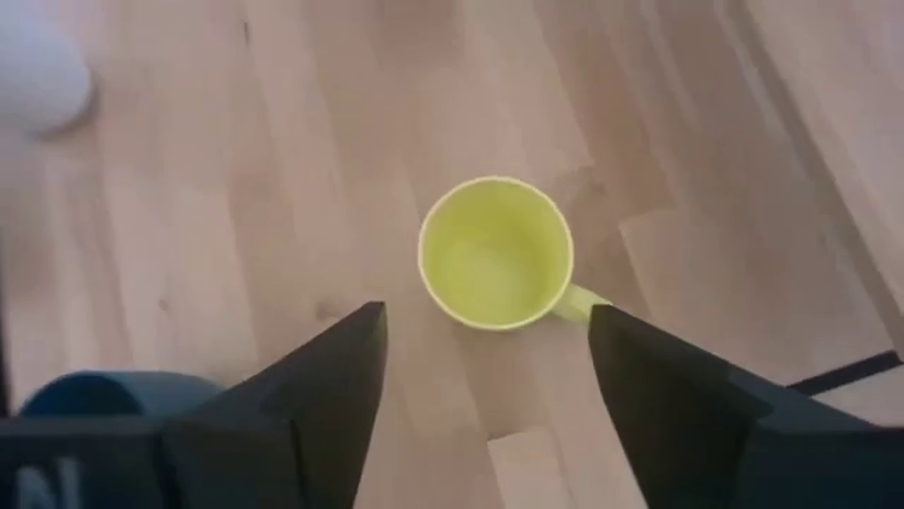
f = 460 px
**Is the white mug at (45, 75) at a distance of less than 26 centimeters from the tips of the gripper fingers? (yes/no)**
No

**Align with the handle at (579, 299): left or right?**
Right

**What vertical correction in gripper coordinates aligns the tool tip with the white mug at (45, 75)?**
Up by 62 millimeters

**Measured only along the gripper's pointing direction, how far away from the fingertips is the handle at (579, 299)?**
~142 millimeters

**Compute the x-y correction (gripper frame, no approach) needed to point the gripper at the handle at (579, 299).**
Right by 62 millimeters, down by 60 millimeters

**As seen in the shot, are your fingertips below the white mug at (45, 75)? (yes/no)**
Yes

